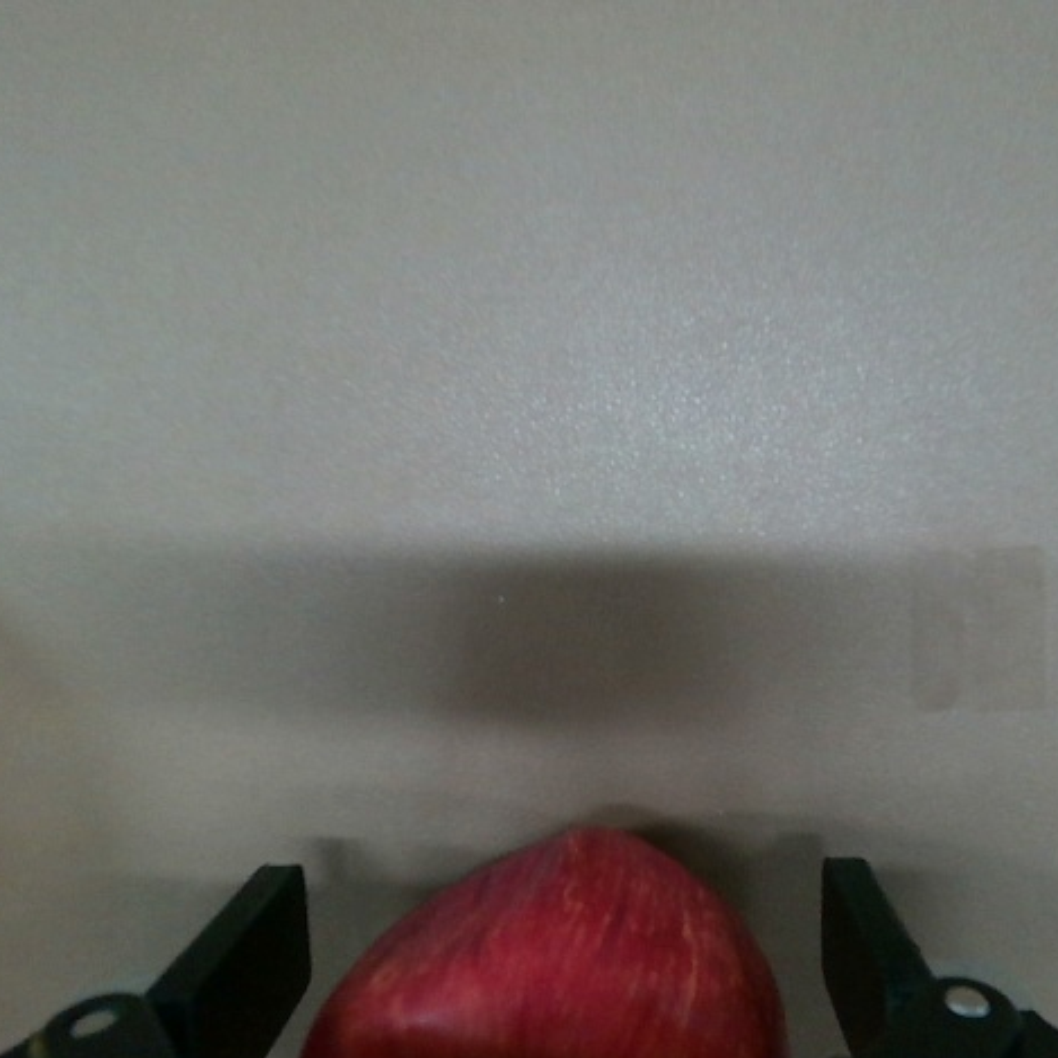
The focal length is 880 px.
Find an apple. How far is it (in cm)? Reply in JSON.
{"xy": [580, 959], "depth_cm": 11.8}
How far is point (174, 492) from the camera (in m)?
0.160
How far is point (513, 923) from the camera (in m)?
0.122
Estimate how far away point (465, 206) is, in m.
0.155
